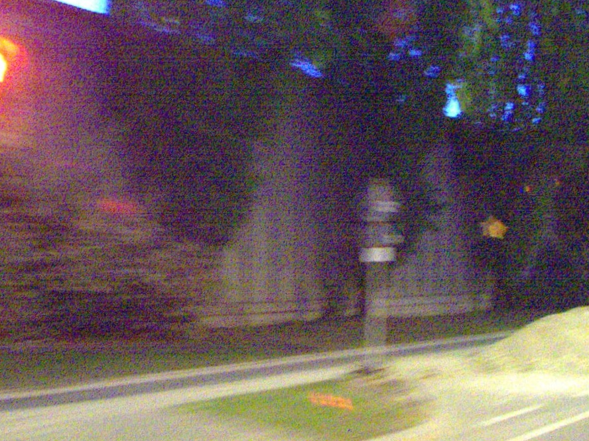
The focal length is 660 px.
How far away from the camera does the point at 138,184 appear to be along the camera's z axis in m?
16.9

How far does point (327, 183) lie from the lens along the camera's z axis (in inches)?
895

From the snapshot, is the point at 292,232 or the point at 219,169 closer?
the point at 219,169

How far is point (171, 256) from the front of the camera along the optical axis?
46.6ft

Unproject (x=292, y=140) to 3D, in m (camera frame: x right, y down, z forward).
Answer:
(-0.11, -2.44, 21.60)

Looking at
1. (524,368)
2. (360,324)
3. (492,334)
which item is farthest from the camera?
(360,324)

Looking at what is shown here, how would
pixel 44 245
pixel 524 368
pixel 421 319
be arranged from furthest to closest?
pixel 421 319, pixel 524 368, pixel 44 245

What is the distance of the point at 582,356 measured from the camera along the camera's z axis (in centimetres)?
1264

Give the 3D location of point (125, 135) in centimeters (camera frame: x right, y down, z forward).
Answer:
(-413, -202, 1586)

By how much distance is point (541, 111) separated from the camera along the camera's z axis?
2740 cm

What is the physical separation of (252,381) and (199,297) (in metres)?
5.68

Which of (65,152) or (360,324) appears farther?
(360,324)

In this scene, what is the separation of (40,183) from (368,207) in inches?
264

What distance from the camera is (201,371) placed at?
10.3 meters

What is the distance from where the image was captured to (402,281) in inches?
1016

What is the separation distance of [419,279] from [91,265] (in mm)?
16312

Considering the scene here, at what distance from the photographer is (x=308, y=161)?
22.1 meters

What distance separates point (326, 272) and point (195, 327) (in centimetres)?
674

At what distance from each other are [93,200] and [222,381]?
6.28 m

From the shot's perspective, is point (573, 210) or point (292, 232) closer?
point (292, 232)

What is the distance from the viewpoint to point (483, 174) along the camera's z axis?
92.6 feet

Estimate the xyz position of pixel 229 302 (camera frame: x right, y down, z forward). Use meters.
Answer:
(-1.57, 1.89, 15.71)

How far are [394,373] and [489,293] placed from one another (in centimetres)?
2126
